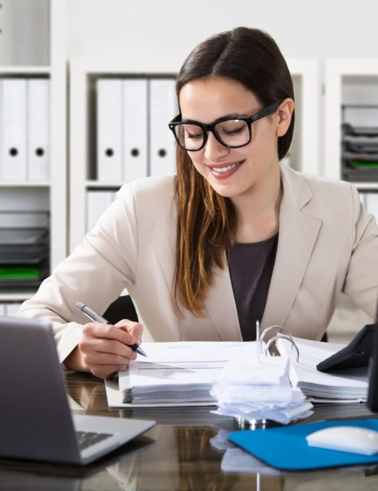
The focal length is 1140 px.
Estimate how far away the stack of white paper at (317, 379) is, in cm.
205.9
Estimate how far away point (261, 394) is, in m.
1.657
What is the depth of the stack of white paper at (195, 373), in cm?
210.7
